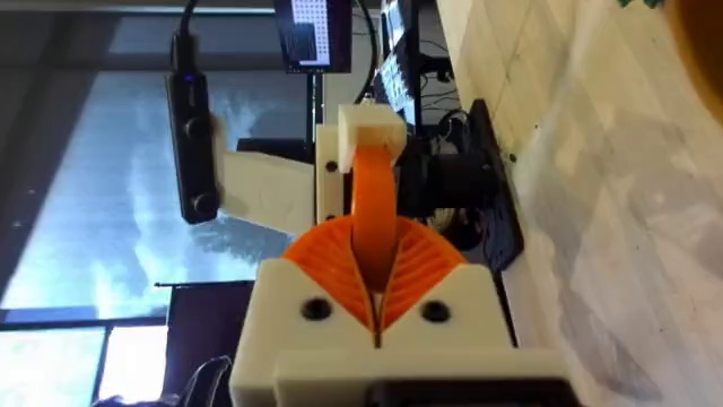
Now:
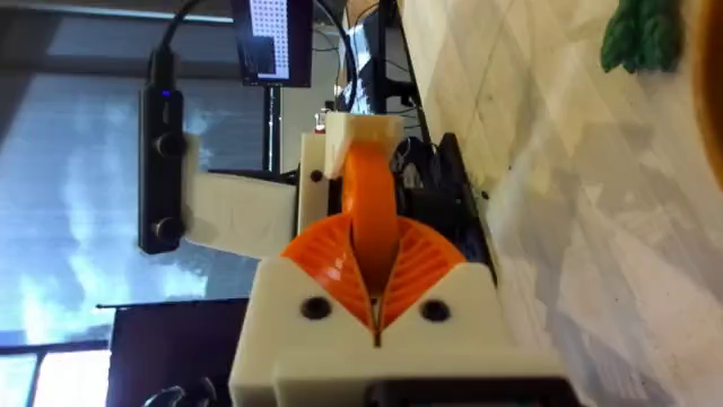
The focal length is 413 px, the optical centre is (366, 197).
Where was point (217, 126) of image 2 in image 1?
[264, 115]
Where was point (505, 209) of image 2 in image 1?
[533, 173]
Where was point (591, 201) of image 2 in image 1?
[616, 150]
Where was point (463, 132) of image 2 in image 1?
[493, 98]
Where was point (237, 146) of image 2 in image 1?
[282, 134]
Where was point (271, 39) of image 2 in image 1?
[312, 25]
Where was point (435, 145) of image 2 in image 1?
[465, 113]
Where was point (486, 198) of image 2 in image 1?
[514, 161]
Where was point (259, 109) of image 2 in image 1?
[302, 96]
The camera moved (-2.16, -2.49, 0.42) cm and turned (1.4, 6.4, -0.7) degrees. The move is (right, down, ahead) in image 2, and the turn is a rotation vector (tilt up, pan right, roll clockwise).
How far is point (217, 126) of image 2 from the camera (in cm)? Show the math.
Match in image 1: (264, 115)
Lens distortion: small
Corrected for the turn = (264, 115) rotated by (-1.4, -6.4, 0.7) degrees = (215, 121)
Disparity in y = 121 - 126 = -5 px, too small to triangulate
Estimated depth: about 254.5 cm
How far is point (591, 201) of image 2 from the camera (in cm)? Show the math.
Match in image 1: (616, 150)
Lens distortion: small
Corrected for the turn = (616, 150) rotated by (-1.4, -6.4, 0.7) degrees = (557, 165)
Disparity in y = 165 - 201 = -36 px
Pixels from centre = 165 - 197 = -32 px
Depth = (focal length * move down - pixels from centre * move ahead) / disparity = (413 * (-2.49) - (-32) * 0.42) / (-36) = (-1028.37 - (-13.44)) / (-36) = -1014.93 / (-36) = 28.2 cm
